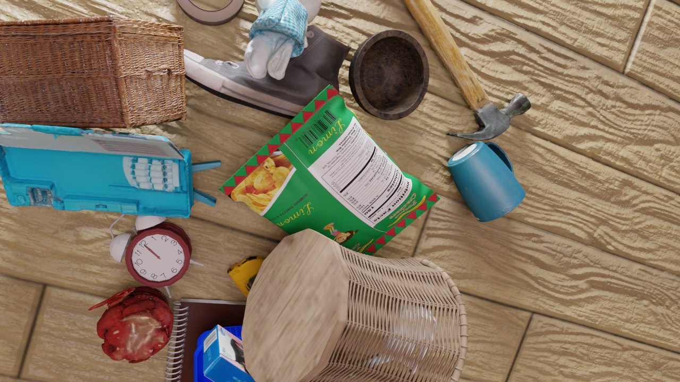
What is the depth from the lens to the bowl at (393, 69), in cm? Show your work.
Opposite edges: (389, 29), (389, 120)
Real size across the line of sight ≈ 12.9 cm
Size in pixels = 120 − 29 = 91 px
Focal length ≈ 490 px
Depth = focal length × real size / size in pixels = 490 × 12.9 / 91 = 69.5 cm
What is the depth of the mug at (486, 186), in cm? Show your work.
Opposite edges: (469, 145), (504, 215)
Real size across the line of sight ≈ 12.2 cm
Size in pixels = √((504 − 469)² + (215 − 145)²) = 78 px
Depth = focal length × real size / size in pixels = 490 × 12.2 / 78 = 76.6 cm
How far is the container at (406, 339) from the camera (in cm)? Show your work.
Opposite edges: (425, 307), (399, 362)
Real size across the line of sight ≈ 9.2 cm
Size in pixels = √((425 − 399)² + (362 − 307)²) = 61 px
Depth = focal length × real size / size in pixels = 490 × 9.2 / 61 = 73.9 cm
